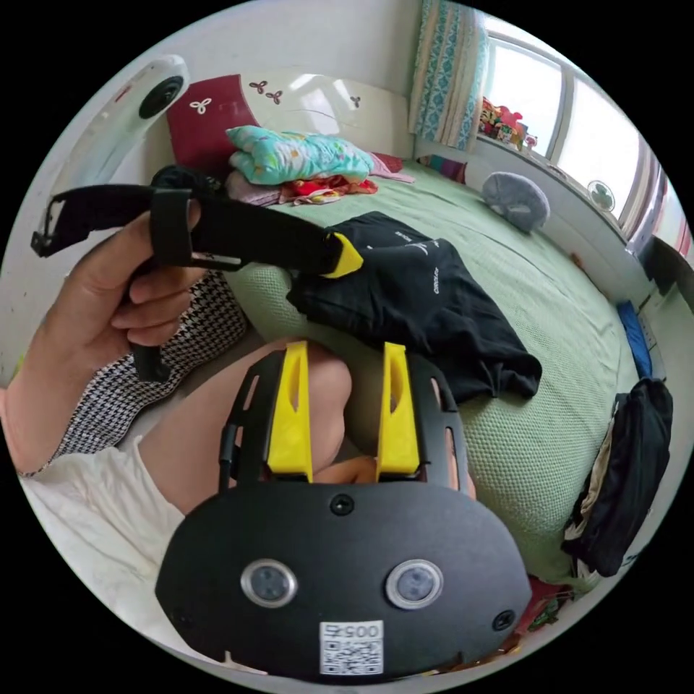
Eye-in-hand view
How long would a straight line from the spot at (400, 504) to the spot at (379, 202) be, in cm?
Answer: 83.0 cm
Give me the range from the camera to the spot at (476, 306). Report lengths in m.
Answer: 0.322 m
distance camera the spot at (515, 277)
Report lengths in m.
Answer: 0.449 m
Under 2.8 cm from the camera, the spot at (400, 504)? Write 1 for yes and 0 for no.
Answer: 0
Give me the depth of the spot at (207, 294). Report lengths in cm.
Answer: 53.2 cm
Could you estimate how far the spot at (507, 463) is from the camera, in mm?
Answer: 217 mm
